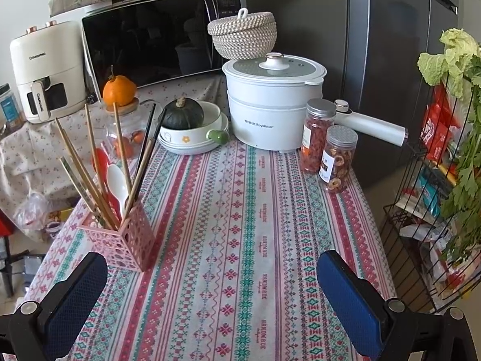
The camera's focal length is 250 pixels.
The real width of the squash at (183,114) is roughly 0.09 m.
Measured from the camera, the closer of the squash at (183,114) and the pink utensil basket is the pink utensil basket.
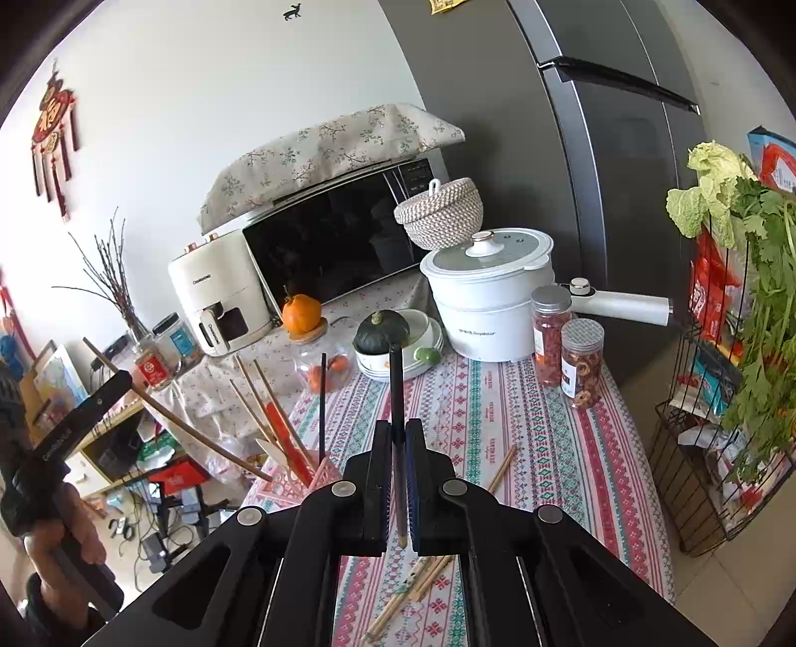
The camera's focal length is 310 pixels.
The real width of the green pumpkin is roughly 0.10 m.
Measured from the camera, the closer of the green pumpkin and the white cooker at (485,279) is the white cooker.
